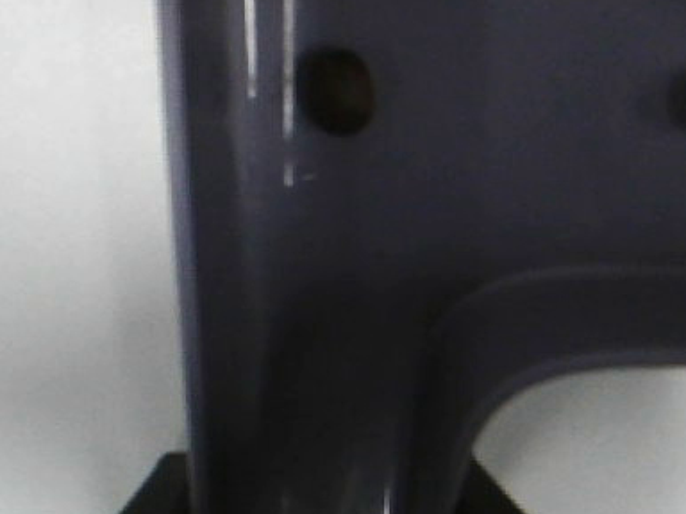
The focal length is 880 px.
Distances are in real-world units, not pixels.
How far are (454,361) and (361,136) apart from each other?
32mm

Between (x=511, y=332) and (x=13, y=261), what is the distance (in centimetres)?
6.4

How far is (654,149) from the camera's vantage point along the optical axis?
112 millimetres

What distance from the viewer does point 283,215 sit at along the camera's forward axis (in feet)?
0.374

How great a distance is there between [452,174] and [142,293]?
42 millimetres

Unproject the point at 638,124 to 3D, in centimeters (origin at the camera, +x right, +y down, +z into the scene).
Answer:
(3.6, -1.6, 11.1)

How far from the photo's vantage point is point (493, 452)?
119mm

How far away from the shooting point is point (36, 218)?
107mm

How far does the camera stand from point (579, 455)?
11.9 cm

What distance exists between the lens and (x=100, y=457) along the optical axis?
0.394 feet

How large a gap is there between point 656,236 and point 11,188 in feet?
0.265

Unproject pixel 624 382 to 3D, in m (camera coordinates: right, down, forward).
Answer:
(0.036, 0.016, 0.116)

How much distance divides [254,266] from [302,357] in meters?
0.014

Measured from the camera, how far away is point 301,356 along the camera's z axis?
0.119m

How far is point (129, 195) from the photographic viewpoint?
0.349 feet

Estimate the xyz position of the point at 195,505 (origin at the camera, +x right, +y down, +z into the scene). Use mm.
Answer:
(-17, 30, 103)

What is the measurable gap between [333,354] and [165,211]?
30mm

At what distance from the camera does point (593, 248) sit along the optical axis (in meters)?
0.116
